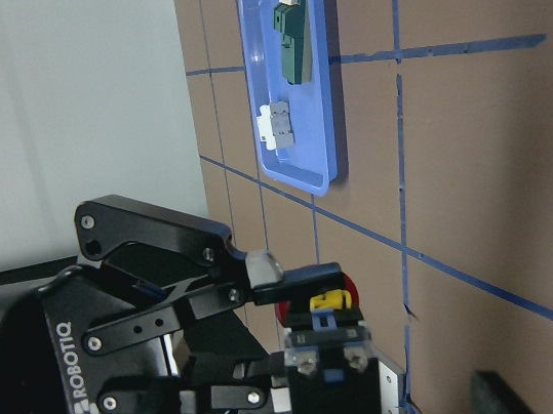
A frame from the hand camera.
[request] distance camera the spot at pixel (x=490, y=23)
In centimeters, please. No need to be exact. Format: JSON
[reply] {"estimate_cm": 42}
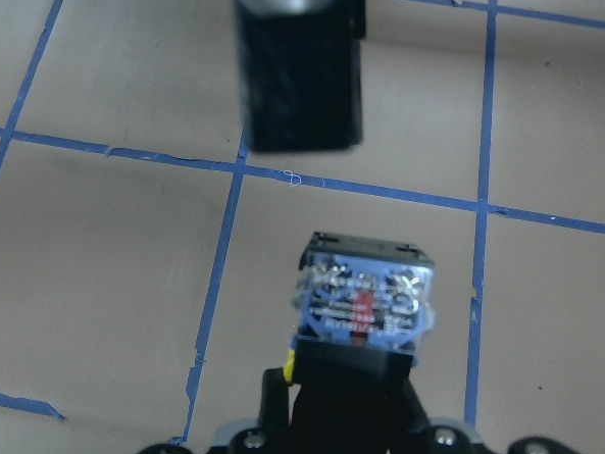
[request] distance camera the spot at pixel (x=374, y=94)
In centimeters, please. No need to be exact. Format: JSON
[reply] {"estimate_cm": 49}
